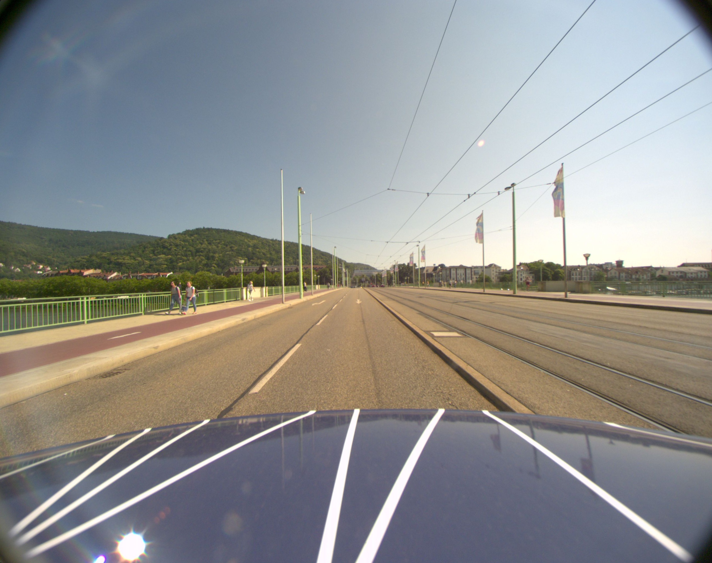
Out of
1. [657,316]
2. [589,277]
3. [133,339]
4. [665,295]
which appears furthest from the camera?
[589,277]

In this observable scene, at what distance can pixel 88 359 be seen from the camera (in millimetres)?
5412

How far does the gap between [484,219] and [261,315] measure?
28.5 meters

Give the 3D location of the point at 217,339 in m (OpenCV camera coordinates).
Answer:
(-4.55, 1.78, 8.16)

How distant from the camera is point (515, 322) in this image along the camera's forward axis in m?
9.00

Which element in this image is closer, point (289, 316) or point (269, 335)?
point (269, 335)

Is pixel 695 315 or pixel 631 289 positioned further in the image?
pixel 631 289

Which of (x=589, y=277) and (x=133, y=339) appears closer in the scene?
(x=133, y=339)

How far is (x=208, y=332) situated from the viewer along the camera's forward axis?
8372mm

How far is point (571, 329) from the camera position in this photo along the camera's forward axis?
7.73 metres

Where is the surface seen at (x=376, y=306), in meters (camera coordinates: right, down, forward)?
(1.27, 1.49, 16.49)

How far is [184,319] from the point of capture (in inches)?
443

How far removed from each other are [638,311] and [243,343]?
18.5 m

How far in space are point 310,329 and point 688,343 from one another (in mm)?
9954

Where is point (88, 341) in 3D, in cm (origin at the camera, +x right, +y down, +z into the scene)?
(-772, 164, 719)

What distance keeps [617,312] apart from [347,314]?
13278mm

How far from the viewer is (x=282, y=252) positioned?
1839cm

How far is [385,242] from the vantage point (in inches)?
957

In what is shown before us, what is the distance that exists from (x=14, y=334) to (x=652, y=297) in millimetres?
31882

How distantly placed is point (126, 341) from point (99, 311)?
14.9 feet

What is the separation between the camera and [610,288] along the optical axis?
1983 cm

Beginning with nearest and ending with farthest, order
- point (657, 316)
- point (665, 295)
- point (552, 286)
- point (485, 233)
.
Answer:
point (657, 316), point (665, 295), point (552, 286), point (485, 233)

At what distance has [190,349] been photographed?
6961mm
